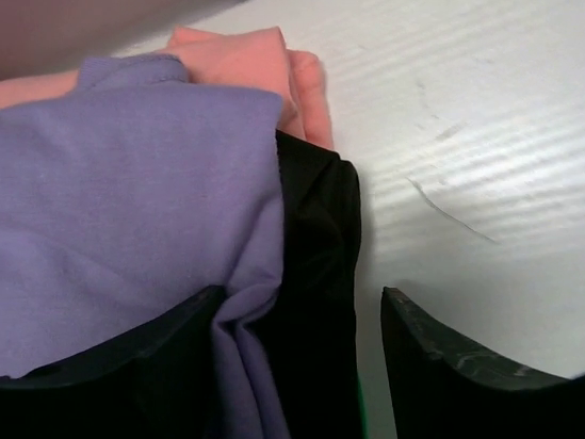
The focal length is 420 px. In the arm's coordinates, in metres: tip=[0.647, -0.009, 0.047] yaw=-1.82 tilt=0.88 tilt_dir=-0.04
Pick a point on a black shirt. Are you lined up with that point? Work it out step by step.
Black shirt: at (319, 266)
Spot straight below the gripper: (300, 296)
Offset right in the image: about 0.009 m
Offset up in the image: about 0.012 m
Image right, in the arm's axes = (cos(yaw), sin(yaw)) = (cos(-1.82), sin(-1.82)) = (-0.247, -0.969)
Image up, in the arm's axes = (-sin(yaw), cos(yaw)) = (0.969, -0.247)
Move = offset right * image right + offset up * image up = 0.009 * (-0.247, -0.969) + 0.012 * (0.969, -0.247) = (0.009, -0.012) m
New position = tip + move = (0.647, -0.009) + (0.009, -0.012) = (0.656, -0.021) m
Distance to move = sqrt(0.009^2 + (-0.012)^2) = 0.015 m
Lined up (within 0.02 m)? 0.015 < 0.02, so yes
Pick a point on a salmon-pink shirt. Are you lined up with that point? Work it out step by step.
Salmon-pink shirt: at (250, 59)
Spot straight below the gripper: (300, 296)
Offset right in the image: about -0.019 m
Offset up in the image: about 0.085 m
Image right, in the arm's axes = (cos(yaw), sin(yaw)) = (cos(-1.82), sin(-1.82)) = (-0.247, -0.969)
Image up, in the arm's axes = (-sin(yaw), cos(yaw)) = (0.969, -0.247)
Move = offset right * image right + offset up * image up = -0.019 * (-0.247, -0.969) + 0.085 * (0.969, -0.247) = (0.087, -0.003) m
New position = tip + move = (0.647, -0.009) + (0.087, -0.003) = (0.734, -0.012) m
Distance to move = sqrt(0.087^2 + (-0.003)^2) = 0.087 m
Lined up (within 0.02 m)? 0.087 >= 0.02, so no
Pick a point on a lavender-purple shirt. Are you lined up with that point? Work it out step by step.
Lavender-purple shirt: at (123, 193)
Spot straight below the gripper: (300, 296)
Offset right in the image: about -0.053 m
Offset up in the image: about 0.035 m
Image right, in the arm's axes = (cos(yaw), sin(yaw)) = (cos(-1.82), sin(-1.82)) = (-0.247, -0.969)
Image up, in the arm's axes = (-sin(yaw), cos(yaw)) = (0.969, -0.247)
Move = offset right * image right + offset up * image up = -0.053 * (-0.247, -0.969) + 0.035 * (0.969, -0.247) = (0.047, 0.043) m
New position = tip + move = (0.647, -0.009) + (0.047, 0.043) = (0.694, 0.034) m
Distance to move = sqrt(0.047^2 + 0.043^2) = 0.064 m
Lined up (within 0.02 m)? 0.064 >= 0.02, so no
